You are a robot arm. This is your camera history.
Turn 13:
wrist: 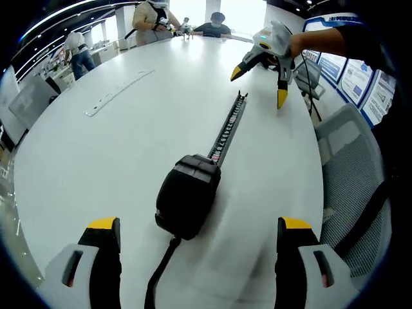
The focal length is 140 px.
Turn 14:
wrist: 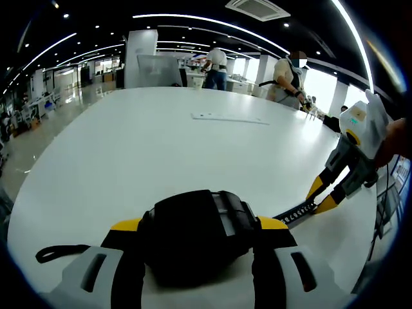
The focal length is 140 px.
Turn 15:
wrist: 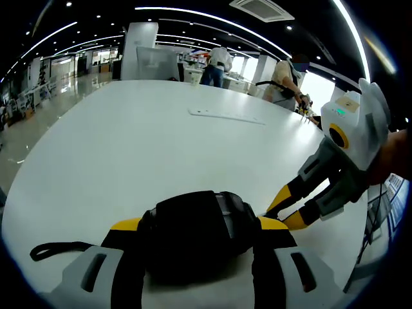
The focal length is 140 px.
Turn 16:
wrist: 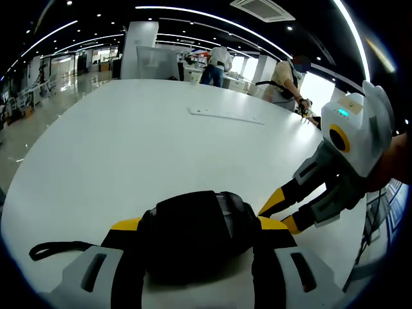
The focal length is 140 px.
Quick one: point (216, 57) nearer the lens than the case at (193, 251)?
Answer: No
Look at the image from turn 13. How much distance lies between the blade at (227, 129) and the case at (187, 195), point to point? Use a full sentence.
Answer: Measured point to point, the blade at (227, 129) and the case at (187, 195) are 18.0 centimeters apart.
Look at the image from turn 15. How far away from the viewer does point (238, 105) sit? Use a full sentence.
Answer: By my estimate, point (238, 105) is 63.3 centimeters from the camera.
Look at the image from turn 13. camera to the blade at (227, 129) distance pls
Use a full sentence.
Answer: The blade at (227, 129) appears at a camera distance of 25.0 centimeters.
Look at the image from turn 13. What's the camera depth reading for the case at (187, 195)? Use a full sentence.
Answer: Measured from the camera, the case at (187, 195) is 10.0 centimeters away.
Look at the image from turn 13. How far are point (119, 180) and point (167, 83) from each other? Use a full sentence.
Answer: The 3D distance between point (119, 180) and point (167, 83) comes to 31.5 centimeters.
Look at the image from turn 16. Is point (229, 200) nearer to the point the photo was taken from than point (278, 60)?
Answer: Yes
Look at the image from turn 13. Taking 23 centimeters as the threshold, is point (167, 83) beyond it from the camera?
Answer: Yes
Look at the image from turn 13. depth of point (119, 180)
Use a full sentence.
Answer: The camera's distance to point (119, 180) comes out to 19.0 centimeters.
